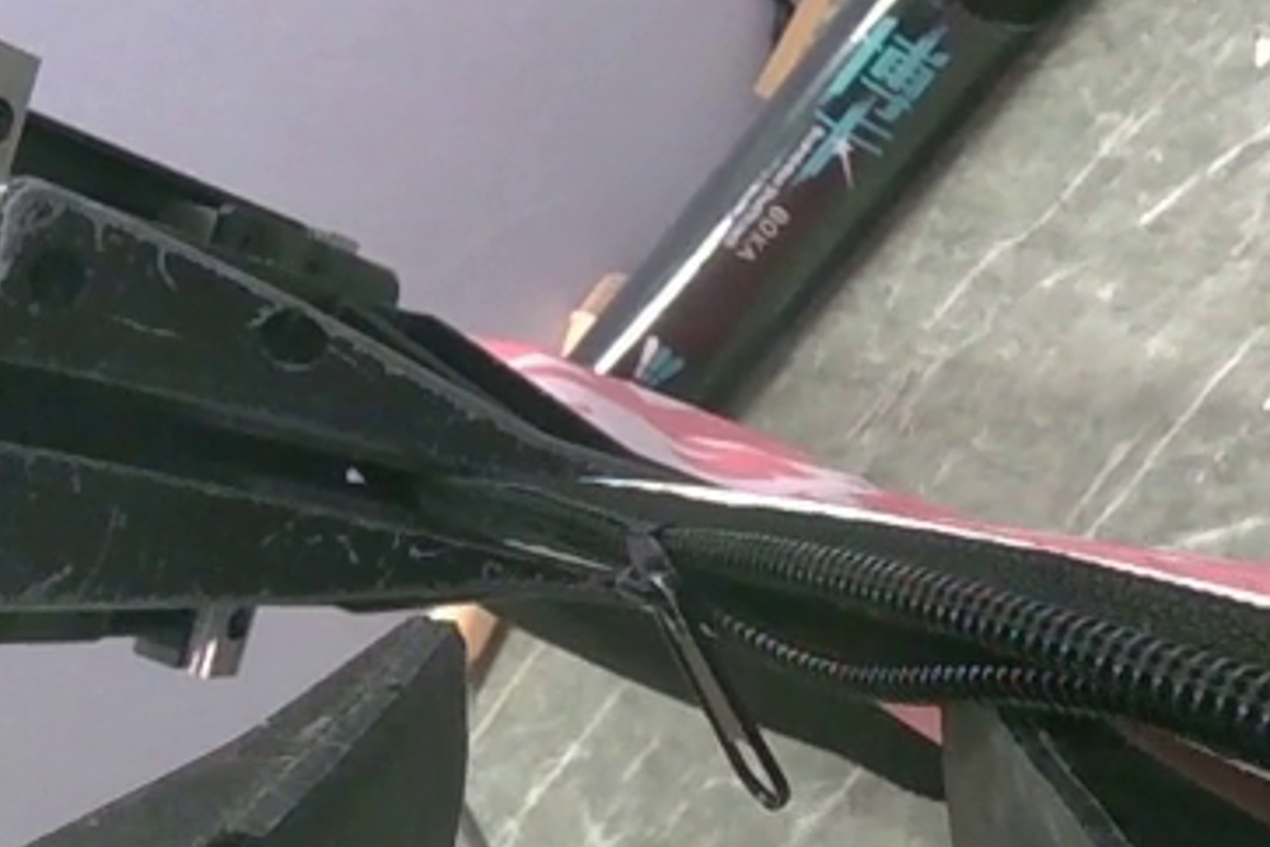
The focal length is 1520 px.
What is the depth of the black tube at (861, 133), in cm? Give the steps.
True size ≈ 6.6 cm
Endpoints: (792, 77), (917, 178)
Size in pixels = √((917 - 792)² + (178 - 77)²) = 161 px
Distance = focal length · true size / size in pixels = 1520 · 6.6 / 161 = 62.3 cm
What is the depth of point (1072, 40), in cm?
59.5
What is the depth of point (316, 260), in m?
0.25
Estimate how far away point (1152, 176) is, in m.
0.52
